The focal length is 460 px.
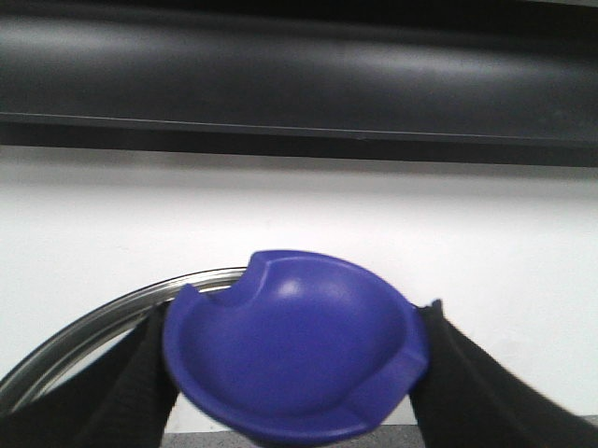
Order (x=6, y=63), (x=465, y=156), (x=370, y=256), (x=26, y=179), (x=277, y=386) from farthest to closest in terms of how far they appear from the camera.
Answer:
1. (x=370, y=256)
2. (x=26, y=179)
3. (x=465, y=156)
4. (x=6, y=63)
5. (x=277, y=386)

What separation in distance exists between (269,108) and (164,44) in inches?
3.31

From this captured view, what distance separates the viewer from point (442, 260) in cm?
44.9

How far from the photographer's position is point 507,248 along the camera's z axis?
1.487ft

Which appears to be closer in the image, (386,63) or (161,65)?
(161,65)

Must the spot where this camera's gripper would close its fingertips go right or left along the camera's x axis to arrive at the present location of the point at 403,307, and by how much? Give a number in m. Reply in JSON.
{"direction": "right", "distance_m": 0.026}

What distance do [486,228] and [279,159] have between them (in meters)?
0.210

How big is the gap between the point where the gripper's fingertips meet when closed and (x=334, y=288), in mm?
17

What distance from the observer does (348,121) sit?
33.6cm

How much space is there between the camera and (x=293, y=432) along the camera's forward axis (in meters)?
0.084

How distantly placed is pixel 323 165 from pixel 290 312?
0.299 metres

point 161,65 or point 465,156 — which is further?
point 465,156

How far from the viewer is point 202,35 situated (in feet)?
1.070

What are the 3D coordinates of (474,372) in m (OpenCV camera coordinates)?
(0.032, 0.031, 0.085)

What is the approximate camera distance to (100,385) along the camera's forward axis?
75 mm

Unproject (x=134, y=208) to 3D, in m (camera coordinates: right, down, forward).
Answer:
(-0.143, 0.003, 0.399)

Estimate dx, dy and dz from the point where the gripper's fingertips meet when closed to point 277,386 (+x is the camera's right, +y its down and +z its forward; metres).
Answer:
(-0.004, 0.007, -0.014)

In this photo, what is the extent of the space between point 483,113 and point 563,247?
19.7cm

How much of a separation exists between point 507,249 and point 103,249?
378 mm

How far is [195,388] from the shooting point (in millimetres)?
89

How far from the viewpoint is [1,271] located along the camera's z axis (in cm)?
40.0

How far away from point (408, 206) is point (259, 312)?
1.095ft

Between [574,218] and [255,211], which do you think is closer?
[255,211]

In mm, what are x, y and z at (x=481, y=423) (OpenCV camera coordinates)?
(31, 37, 80)

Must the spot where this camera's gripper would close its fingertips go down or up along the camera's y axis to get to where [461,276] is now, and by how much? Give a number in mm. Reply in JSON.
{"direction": "down", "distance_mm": 37}

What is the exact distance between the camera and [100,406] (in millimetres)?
69

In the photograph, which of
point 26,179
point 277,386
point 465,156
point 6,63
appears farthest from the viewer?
point 26,179
